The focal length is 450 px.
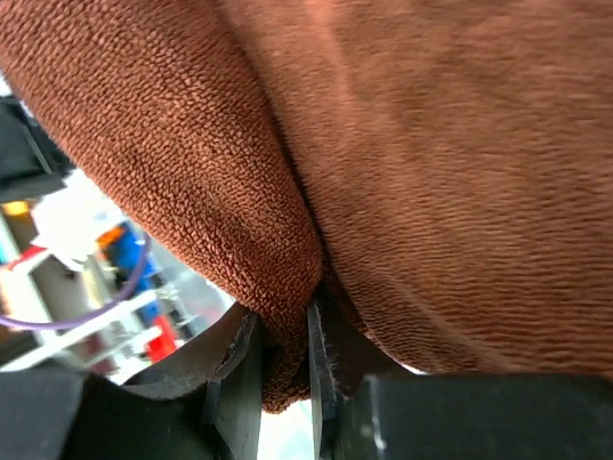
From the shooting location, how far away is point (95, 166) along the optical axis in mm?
108

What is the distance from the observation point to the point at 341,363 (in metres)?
0.079

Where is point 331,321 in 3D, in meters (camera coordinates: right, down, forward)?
(0.006, 0.021, 0.103)

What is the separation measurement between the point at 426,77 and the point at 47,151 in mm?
391

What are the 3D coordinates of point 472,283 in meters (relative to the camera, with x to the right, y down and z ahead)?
(0.034, 0.011, 0.093)

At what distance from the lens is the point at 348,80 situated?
112mm

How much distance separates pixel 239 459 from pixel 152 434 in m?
0.039

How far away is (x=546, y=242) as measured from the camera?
0.079 m

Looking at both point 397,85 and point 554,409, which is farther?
point 397,85

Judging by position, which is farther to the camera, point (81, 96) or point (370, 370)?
point (81, 96)

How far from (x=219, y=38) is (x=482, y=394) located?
110 millimetres

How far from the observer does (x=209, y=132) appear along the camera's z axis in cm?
10.9

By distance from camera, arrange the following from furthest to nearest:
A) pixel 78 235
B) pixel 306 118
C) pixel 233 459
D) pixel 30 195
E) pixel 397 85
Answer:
1. pixel 78 235
2. pixel 30 195
3. pixel 306 118
4. pixel 397 85
5. pixel 233 459

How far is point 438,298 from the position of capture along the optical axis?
102 millimetres

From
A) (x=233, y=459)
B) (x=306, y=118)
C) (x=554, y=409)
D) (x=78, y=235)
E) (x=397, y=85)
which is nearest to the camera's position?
(x=554, y=409)

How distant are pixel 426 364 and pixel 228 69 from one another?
9.1 centimetres

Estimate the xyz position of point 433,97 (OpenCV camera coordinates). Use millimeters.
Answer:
(27, -28, 95)

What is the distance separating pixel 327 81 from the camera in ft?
0.385

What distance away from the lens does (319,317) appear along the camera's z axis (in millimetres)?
105

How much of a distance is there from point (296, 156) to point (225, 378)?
0.073 metres

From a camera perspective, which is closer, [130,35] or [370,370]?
[370,370]

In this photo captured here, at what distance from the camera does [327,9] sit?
111mm
